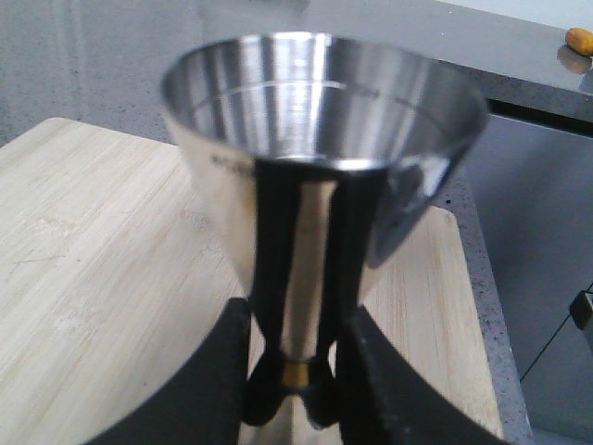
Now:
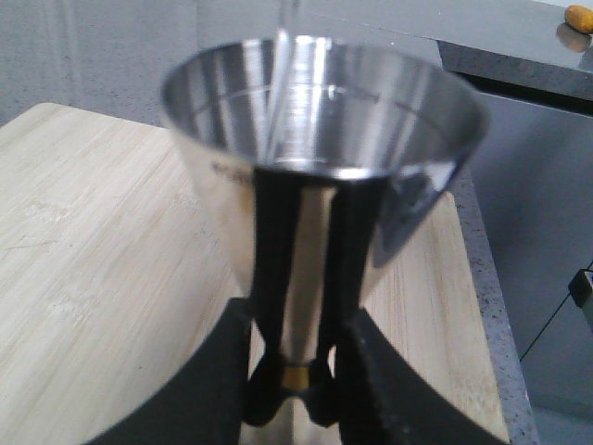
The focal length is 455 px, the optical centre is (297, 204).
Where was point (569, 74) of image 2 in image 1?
[570, 96]
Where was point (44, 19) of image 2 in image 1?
[54, 34]
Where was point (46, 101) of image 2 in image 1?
[56, 116]
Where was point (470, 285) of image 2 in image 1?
[471, 306]
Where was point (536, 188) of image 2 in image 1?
[537, 208]
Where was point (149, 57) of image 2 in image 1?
[157, 73]
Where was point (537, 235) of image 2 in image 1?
[538, 255]
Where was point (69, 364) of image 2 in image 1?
[75, 380]
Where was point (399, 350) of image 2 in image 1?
hidden
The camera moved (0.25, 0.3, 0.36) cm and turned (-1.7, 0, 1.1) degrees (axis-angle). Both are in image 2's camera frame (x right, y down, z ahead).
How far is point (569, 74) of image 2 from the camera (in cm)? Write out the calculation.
In image 1: (570, 96)
Lens distortion: small
Corrected for the turn = (570, 96) rotated by (1.7, 0, -1.1) degrees = (570, 76)
Parallax in y = 76 − 74 = 2 px, too small to triangulate
Depth ≈ 68.5 cm
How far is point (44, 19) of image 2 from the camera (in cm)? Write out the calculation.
In image 1: (54, 34)
Lens distortion: small
Corrected for the turn = (54, 34) rotated by (1.7, 0, -1.1) degrees = (48, 23)
Parallax in x = 48 − 44 = 4 px, too small to triangulate
Depth ≈ 47.5 cm
